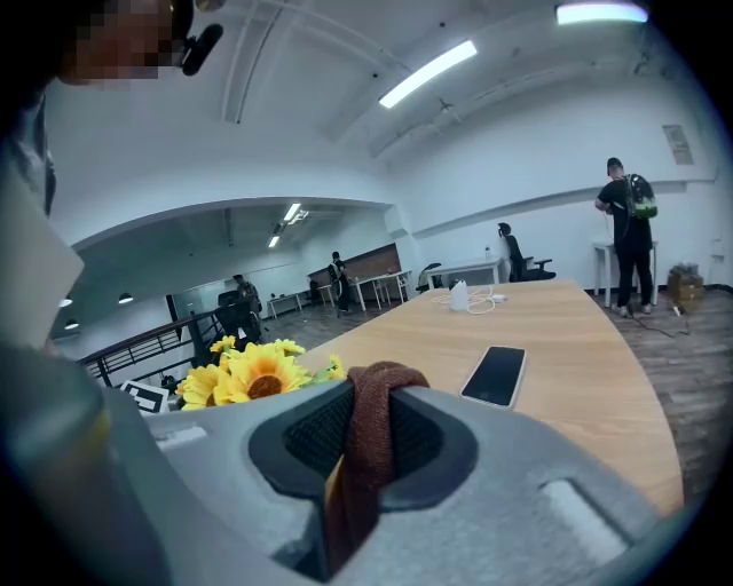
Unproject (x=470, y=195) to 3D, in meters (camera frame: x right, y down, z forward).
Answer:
(1.653, -1.613, 2.345)

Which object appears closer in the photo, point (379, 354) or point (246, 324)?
point (379, 354)

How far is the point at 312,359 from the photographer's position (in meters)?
0.504

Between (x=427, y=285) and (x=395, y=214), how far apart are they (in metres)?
1.567

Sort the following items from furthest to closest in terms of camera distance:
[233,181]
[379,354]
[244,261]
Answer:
[244,261] → [233,181] → [379,354]

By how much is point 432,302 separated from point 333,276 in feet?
10.840

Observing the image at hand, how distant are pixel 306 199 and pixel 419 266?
8.061ft

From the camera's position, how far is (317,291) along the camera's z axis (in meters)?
5.754

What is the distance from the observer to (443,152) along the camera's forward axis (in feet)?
7.652

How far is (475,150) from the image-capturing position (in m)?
1.971

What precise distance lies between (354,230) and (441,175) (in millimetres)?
2714

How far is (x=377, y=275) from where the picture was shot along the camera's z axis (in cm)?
453.1

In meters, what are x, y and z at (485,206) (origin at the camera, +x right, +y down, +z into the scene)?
(1.836, -1.382, 2.246)

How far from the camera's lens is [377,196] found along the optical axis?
9.744ft

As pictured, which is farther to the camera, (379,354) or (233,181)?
(233,181)

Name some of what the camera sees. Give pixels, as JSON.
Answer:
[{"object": "brown cloth", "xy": [372, 403]}]

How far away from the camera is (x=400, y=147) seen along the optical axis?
2.669m

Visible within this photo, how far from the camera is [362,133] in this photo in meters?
2.343
